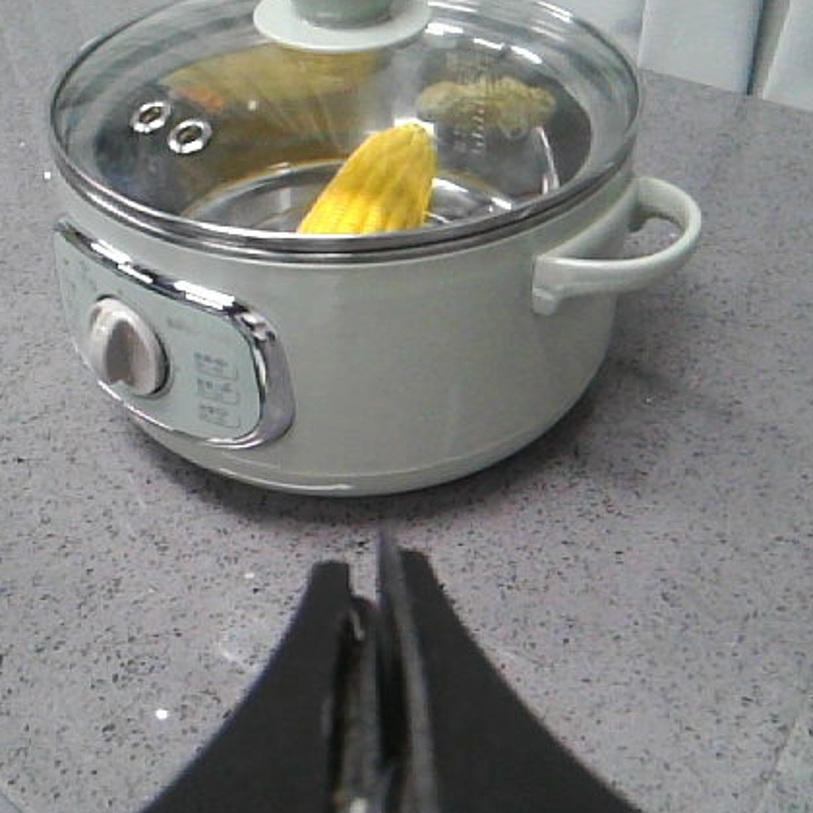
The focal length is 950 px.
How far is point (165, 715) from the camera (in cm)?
33.7
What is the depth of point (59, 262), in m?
0.381
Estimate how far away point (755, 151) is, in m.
0.627
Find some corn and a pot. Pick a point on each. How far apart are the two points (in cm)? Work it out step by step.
Corn: at (380, 190), depth ~ 42.7 cm
Pot: at (388, 362), depth ~ 33.6 cm
Difference across the image ~ 7.8 cm
Depth difference = 42.7 - 33.6 = 9.1 cm
Distance = sqrt(difference across the image**2 + depth difference**2) = sqrt(7.8**2 + 9.1**2) = 12.0 cm
